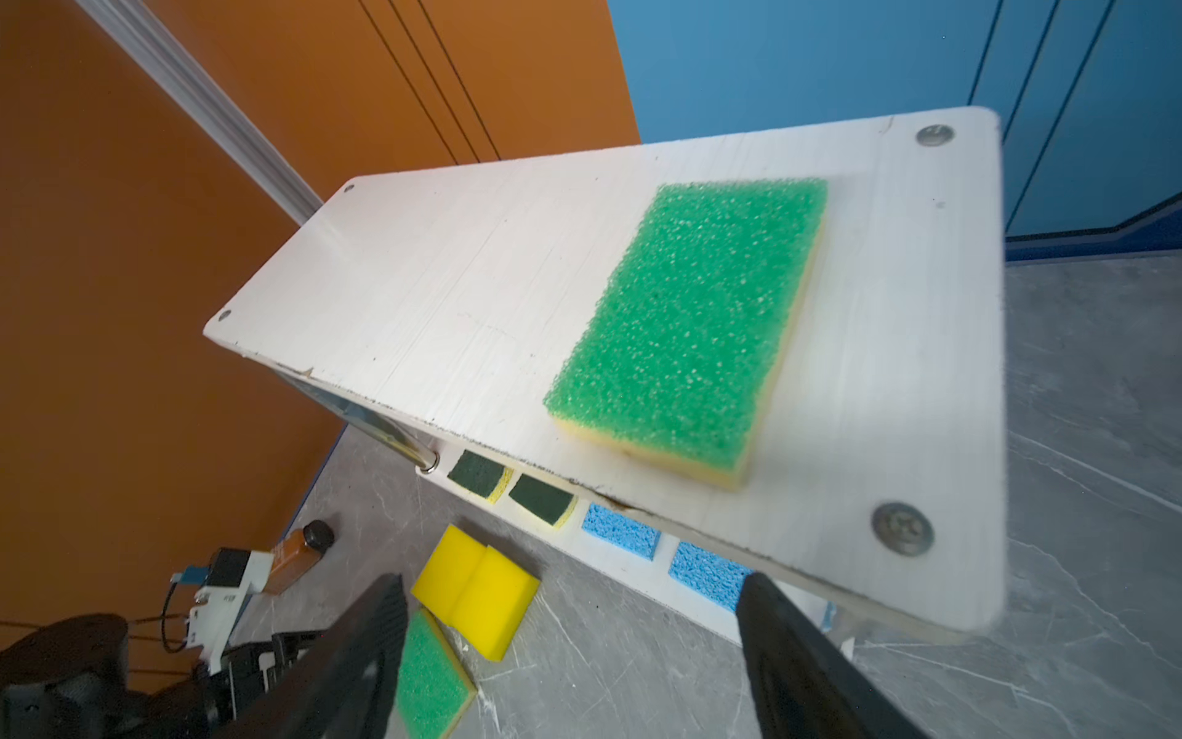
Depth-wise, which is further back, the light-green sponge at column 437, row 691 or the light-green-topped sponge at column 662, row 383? light-green sponge
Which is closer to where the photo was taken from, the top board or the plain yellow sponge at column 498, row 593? top board
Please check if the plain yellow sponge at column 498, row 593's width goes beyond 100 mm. no
